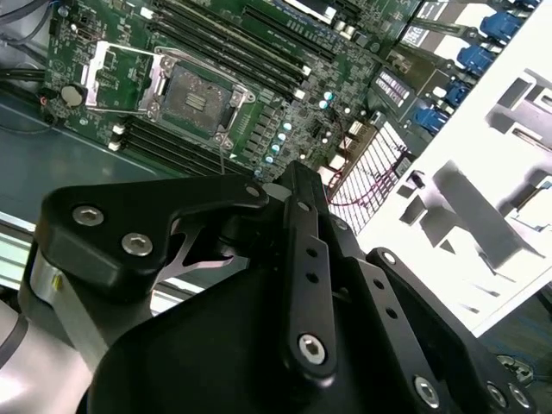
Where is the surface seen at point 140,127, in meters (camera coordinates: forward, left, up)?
(0.354, 0.140, 0.080)

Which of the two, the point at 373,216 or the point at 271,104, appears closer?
the point at 373,216

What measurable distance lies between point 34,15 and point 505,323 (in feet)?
6.865

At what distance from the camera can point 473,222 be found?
333 mm

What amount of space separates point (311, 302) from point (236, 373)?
0.022m

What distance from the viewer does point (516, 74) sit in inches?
6.95

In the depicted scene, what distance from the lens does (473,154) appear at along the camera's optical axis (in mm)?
374

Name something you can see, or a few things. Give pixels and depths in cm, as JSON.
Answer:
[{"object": "socket", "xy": [194, 94], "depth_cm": 33.4}]

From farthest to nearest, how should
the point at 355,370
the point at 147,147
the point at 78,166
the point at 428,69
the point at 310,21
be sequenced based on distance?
the point at 147,147 → the point at 78,166 → the point at 310,21 → the point at 428,69 → the point at 355,370

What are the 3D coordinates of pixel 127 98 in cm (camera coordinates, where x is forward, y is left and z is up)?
(34.1, 14.8, 10.6)

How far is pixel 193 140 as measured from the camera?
361 mm

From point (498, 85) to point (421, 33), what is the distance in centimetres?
15.2

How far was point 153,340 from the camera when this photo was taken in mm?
61

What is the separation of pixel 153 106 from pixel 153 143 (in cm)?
4.2

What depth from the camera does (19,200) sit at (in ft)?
0.831

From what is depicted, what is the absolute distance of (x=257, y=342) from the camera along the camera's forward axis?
0.231 ft

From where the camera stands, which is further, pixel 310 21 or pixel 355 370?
pixel 310 21

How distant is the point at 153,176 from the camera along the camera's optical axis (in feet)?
1.214
